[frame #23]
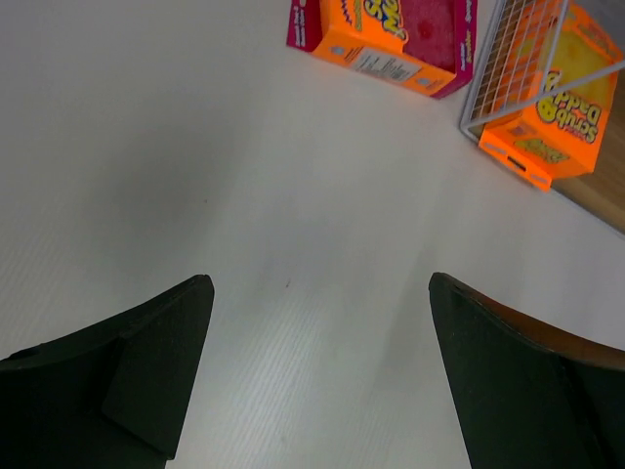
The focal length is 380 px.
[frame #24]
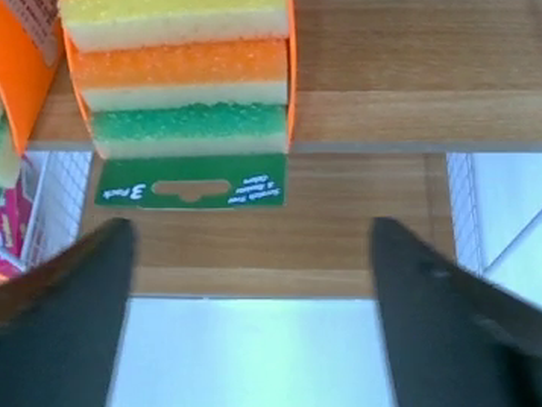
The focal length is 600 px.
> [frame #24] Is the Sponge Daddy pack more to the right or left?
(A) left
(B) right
A
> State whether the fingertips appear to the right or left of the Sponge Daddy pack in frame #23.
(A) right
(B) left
B
